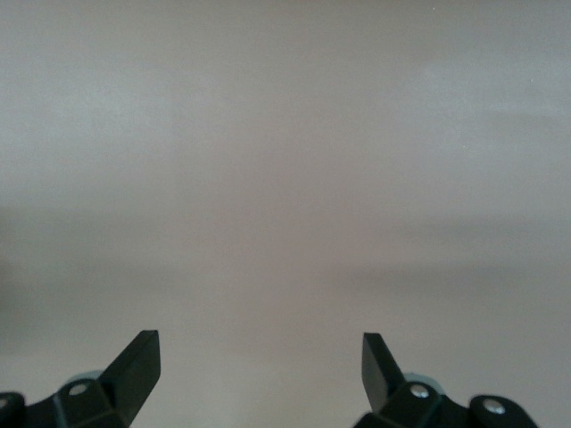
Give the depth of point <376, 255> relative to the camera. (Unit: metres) about 0.523 metres
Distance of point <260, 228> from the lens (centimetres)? about 52.0 centimetres
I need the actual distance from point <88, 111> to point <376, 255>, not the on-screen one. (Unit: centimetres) about 47.3 centimetres
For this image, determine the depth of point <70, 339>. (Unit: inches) about 22.0 inches
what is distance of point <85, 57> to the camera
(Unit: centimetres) about 48.3 centimetres
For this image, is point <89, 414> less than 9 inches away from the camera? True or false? true
